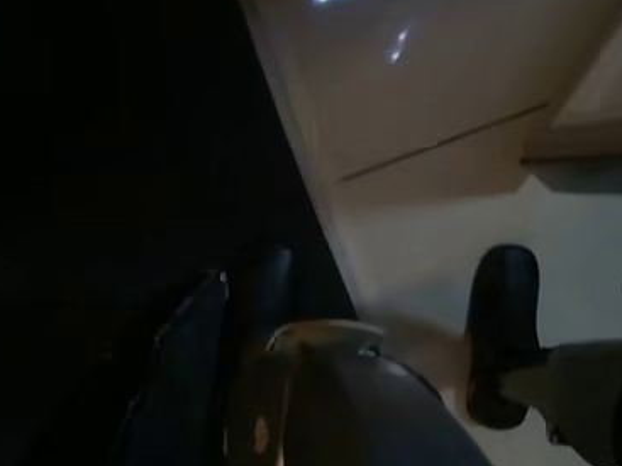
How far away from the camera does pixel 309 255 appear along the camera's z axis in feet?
2.07

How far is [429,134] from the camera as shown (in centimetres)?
66.5

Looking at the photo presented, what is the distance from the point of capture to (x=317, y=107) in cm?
64.6

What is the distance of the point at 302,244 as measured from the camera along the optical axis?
63.0 cm

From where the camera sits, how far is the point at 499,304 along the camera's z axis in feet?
2.21

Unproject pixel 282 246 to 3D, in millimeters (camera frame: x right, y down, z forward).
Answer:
(-25, 12, 624)

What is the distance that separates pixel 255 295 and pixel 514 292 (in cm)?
27.3

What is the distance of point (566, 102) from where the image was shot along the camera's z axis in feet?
2.15

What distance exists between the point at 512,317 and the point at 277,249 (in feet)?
0.80

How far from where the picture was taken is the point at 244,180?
62.4 cm

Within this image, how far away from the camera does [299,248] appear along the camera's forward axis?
62.9cm

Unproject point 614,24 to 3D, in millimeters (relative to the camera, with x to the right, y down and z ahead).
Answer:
(314, -217, 679)

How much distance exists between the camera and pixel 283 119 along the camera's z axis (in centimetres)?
63.7

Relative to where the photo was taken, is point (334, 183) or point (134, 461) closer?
point (134, 461)

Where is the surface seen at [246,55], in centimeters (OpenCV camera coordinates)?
(-5.7, -16.0, 62.5)

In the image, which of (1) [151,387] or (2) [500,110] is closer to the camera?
(1) [151,387]

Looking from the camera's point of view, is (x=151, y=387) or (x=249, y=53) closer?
(x=151, y=387)

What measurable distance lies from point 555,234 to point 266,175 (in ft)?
1.03

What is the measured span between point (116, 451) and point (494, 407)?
25.81 inches

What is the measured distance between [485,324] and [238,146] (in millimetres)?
298

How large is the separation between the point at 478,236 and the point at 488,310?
0.08 metres
